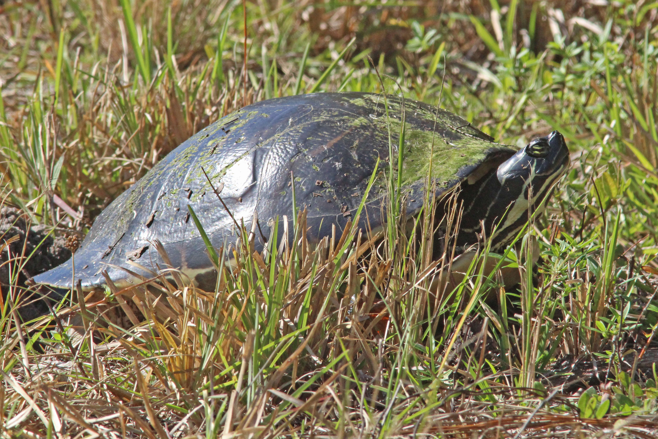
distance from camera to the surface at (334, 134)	47.3 cm.
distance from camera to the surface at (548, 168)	47.3 cm.
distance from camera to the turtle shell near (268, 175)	46.2 cm.
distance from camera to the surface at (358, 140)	47.1 cm.
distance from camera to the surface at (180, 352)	38.7 cm.
